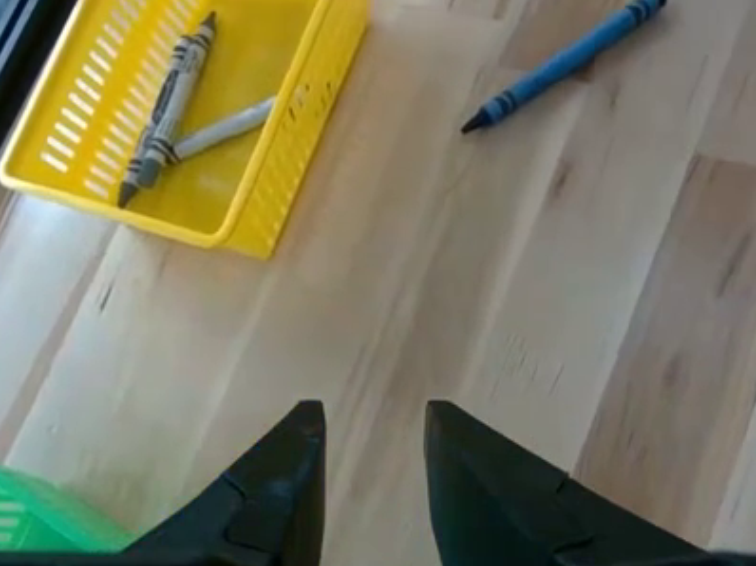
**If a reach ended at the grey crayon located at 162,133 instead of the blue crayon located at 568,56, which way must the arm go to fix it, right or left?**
right

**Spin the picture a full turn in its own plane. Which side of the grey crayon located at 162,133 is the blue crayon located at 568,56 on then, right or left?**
right

